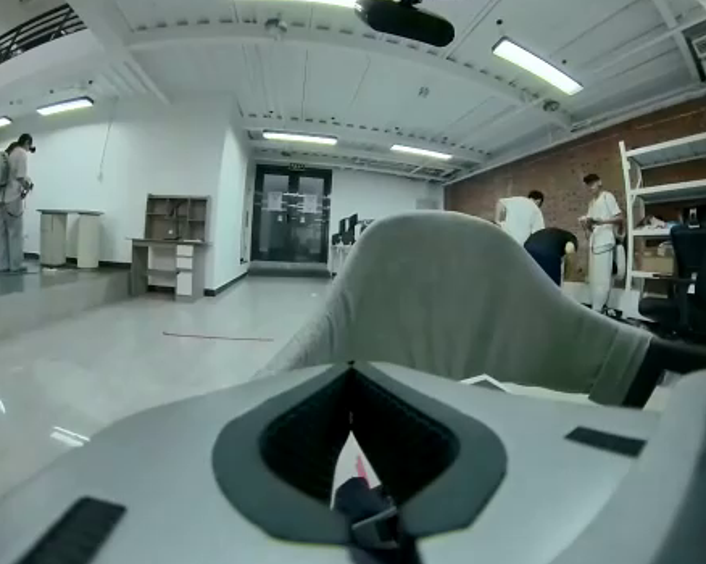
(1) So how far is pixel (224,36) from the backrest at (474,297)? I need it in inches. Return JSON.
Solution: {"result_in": 111.7}
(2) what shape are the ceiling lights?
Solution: Long, thin rectangles
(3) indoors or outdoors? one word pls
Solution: Indoors
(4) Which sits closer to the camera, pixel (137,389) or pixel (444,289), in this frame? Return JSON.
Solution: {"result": "pixel (444,289)"}
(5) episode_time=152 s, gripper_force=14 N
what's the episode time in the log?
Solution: 152 s
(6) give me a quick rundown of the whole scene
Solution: A gripper in the foreground faces the rounded back of a grey-green chair in a large, bright room with a shiny floor. A few people stand or bend over near white shelving and a brick wall on the right, and there's someone else at the far left. A small desk with a hutch stands on the left, and dark double doors are at the back.
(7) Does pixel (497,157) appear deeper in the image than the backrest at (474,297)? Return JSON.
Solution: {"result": true}
